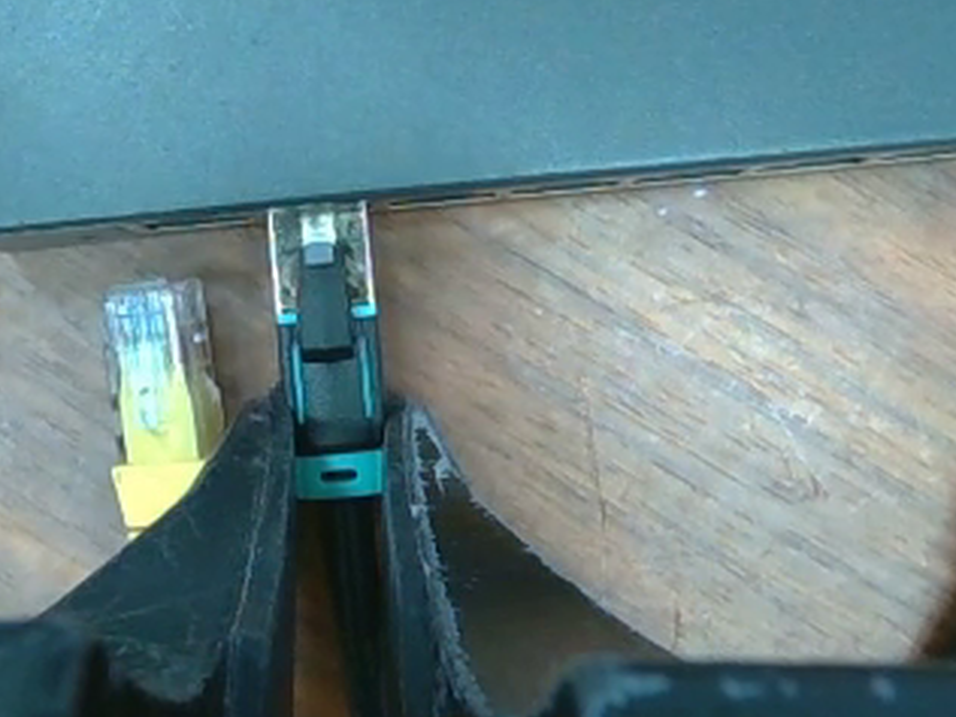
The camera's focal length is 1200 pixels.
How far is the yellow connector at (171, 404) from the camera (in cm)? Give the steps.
Real span ≈ 1.3 cm
Opposite edges: (115, 408), (221, 402)
Span in pixels = sqrt((221 - 115)^2 + (408 - 402)^2) = 106 px
Distance from the camera = focal length * real span / span in pixels = 1200 * 1.3 / 106 = 14.7 cm
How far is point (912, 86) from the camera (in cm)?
12.6
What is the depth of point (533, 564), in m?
0.097
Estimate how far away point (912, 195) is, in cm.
15.0
